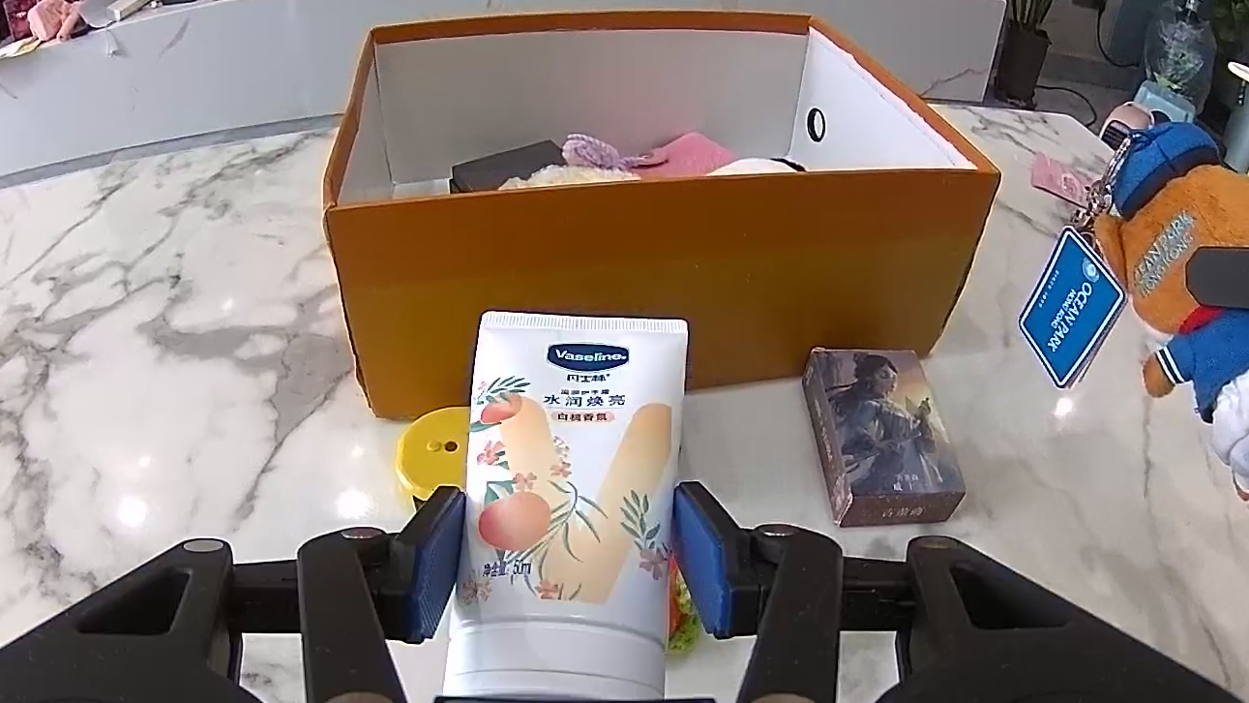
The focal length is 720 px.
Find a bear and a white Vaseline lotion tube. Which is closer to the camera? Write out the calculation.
Bear: at (1155, 231), depth: about 18.0 cm
White Vaseline lotion tube: at (570, 457), depth: about 14.9 cm
Comparison: 14.9 < 18.0
Closer: white Vaseline lotion tube
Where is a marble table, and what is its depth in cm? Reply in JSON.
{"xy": [134, 313], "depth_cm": 38.1}
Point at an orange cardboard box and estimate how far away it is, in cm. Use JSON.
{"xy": [667, 273], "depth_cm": 28.9}
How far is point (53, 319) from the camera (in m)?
0.379
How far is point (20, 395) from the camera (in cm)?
32.8
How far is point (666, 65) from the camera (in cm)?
44.5
